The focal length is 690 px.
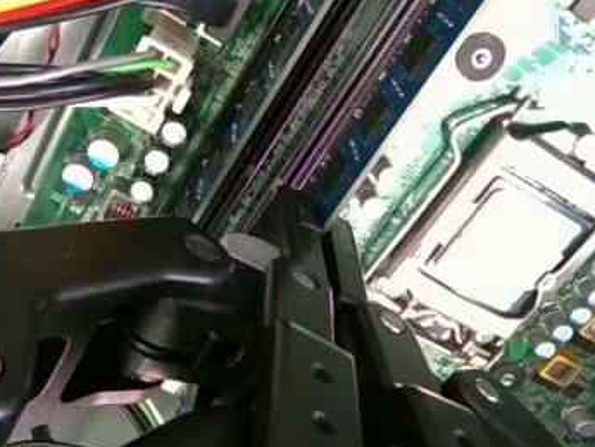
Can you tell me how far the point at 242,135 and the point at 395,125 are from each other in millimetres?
36

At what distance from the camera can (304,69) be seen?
0.536 feet

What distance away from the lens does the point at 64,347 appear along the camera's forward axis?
95 millimetres

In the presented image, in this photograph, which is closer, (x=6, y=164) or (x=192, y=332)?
(x=192, y=332)

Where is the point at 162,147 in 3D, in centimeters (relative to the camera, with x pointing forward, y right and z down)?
(16.8, -3.3, -1.8)

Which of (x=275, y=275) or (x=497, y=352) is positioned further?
(x=497, y=352)

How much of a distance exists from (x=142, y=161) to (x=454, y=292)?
0.095 metres

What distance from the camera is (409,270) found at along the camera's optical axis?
19.5 cm

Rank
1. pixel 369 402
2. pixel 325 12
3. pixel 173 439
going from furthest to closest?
pixel 325 12
pixel 369 402
pixel 173 439

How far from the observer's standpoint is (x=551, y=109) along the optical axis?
0.590 feet

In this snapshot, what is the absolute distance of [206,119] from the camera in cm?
17.2

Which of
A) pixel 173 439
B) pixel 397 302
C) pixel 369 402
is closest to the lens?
pixel 173 439

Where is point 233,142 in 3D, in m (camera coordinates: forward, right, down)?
(0.160, -0.015, -0.019)

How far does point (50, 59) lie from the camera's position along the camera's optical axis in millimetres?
169

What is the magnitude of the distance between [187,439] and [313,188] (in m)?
0.103

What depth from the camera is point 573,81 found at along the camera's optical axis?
0.177m

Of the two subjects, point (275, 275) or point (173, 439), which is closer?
point (173, 439)

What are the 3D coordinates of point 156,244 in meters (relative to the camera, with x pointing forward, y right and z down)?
(0.112, -0.023, 0.003)

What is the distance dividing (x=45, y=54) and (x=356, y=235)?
9.4 cm

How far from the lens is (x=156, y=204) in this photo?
17.8 centimetres

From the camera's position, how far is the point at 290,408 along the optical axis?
8.4 cm

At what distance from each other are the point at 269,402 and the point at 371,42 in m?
0.105
